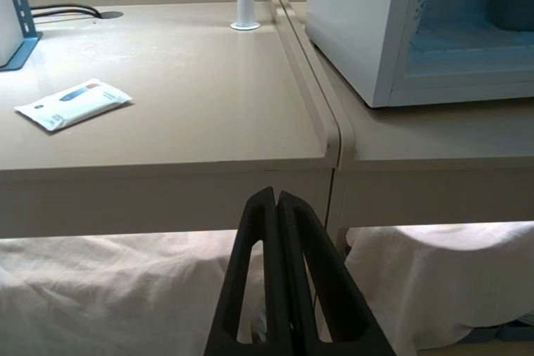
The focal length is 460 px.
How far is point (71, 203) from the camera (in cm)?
52.3
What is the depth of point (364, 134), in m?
0.540
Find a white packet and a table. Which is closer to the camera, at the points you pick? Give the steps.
White packet: pixel (74, 104), depth ≈ 60.1 cm
Table: pixel (68, 197), depth ≈ 51.8 cm
Compare the depths: 51.8 < 60.1
Closer to the camera: table
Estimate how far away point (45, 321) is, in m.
0.804
